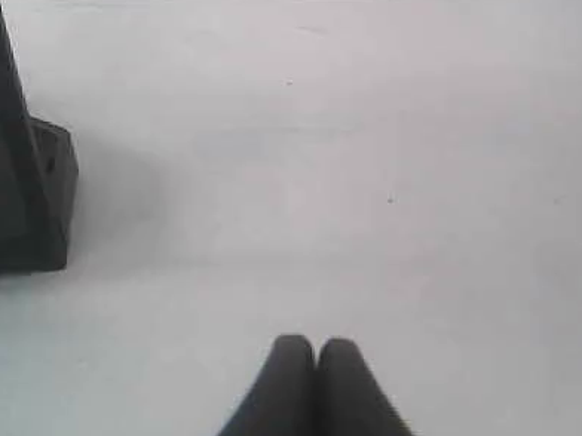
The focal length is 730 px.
Tell me the distance from the viewpoint to point column 55, row 288. Use centimeters. No need to be exact. Answer: 37
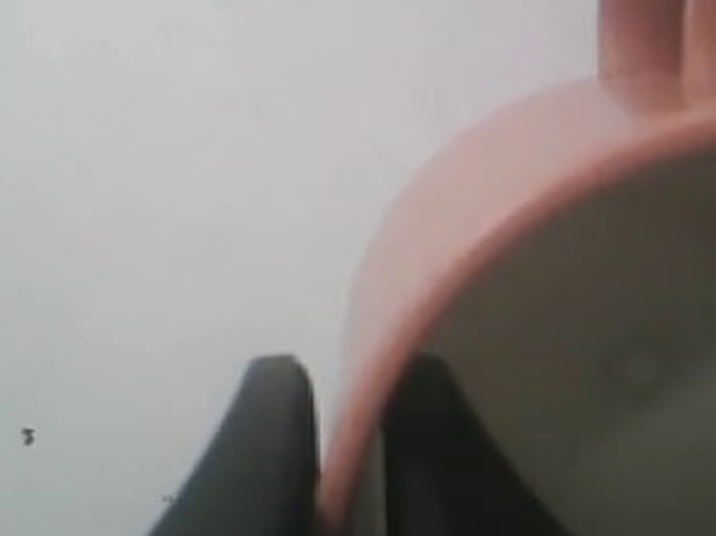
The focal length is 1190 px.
Tell me the distance from the viewpoint to point column 98, row 321. Use centimeters. No need to be exact. Answer: 21
